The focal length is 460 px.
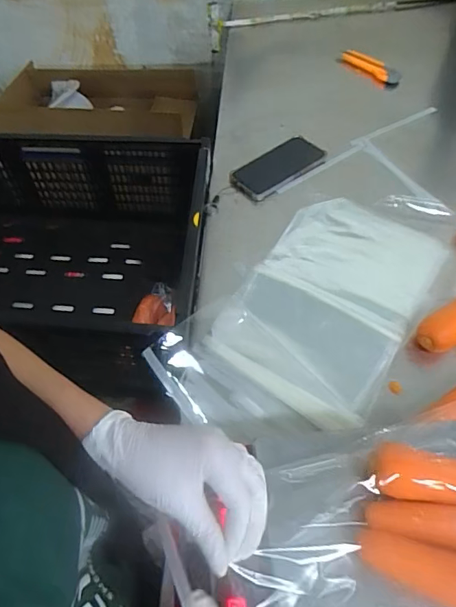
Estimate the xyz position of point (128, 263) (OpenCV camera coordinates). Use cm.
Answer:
(-20.1, -8.2, 90.4)

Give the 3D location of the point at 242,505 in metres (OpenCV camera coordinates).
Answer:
(0.009, 0.140, 0.340)

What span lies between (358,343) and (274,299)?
11.8 centimetres

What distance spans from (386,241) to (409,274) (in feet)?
0.212

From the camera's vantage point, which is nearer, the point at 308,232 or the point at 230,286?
the point at 230,286

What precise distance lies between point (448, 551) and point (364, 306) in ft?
1.041

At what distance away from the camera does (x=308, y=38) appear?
3.648 feet

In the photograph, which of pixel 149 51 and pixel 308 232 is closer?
pixel 308 232

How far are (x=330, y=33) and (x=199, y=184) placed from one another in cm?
63.5

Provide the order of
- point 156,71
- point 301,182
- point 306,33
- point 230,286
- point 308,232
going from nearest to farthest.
point 230,286 < point 308,232 < point 301,182 < point 306,33 < point 156,71

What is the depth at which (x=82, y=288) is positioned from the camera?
0.879m

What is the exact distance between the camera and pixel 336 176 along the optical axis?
0.794 meters

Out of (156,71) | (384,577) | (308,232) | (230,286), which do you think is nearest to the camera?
(384,577)

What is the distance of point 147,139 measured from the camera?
78.4 centimetres

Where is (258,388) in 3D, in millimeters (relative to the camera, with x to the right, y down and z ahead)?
(35, 101, 578)

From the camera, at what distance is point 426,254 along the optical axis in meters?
0.687

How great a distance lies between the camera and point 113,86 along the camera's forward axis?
135.5 centimetres

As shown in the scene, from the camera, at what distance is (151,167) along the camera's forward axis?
2.734 feet

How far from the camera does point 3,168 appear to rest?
85.8 centimetres

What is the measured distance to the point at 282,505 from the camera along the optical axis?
40.0 cm

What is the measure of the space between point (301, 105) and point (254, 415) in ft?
2.129

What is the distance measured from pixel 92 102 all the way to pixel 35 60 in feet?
0.776

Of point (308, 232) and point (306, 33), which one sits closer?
point (308, 232)
